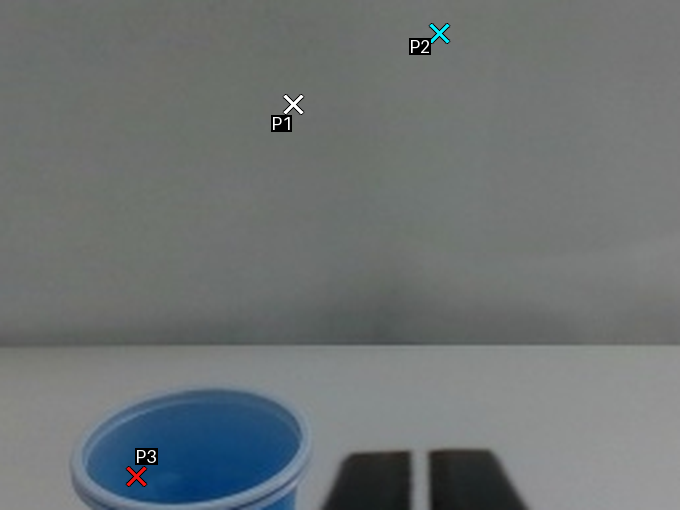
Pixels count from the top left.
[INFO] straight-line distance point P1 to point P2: 3.1 inches
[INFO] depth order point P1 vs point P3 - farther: Point P1
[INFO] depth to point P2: 22.6 inches
